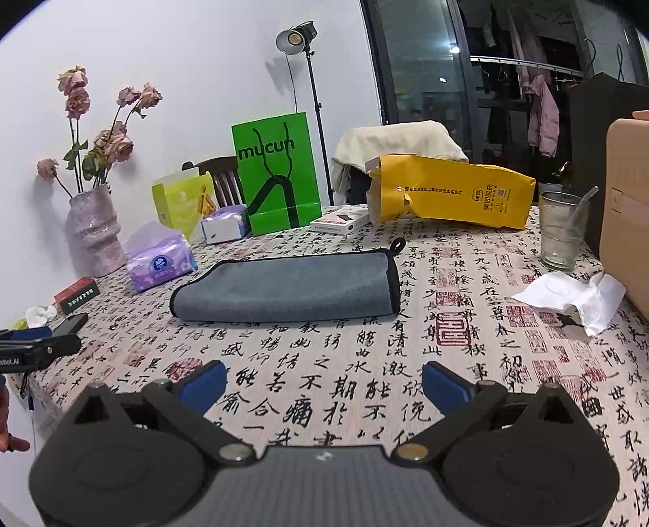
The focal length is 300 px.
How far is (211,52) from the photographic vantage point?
103.0 centimetres

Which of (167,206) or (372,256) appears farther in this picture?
(167,206)

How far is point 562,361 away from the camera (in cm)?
20.9

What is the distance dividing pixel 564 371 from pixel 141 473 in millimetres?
293

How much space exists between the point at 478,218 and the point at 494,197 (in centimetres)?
5.3

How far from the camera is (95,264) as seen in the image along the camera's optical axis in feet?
2.10

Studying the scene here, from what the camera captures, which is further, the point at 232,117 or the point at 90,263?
the point at 232,117

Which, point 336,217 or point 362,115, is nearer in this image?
point 336,217

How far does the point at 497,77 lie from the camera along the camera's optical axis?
77.77 inches

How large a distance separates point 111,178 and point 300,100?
4.448 feet

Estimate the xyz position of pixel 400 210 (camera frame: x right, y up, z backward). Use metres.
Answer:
(0.123, 0.136, -0.484)

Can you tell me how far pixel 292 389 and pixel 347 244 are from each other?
344 mm

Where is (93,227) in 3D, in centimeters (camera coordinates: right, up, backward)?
(-60.5, 16.5, -59.5)

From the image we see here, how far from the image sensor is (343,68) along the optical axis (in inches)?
62.19

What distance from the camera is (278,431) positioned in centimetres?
21.0

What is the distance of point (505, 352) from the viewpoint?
24.1 centimetres

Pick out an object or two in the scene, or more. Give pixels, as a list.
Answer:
- glass (562, 231)

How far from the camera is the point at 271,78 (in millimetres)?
1556
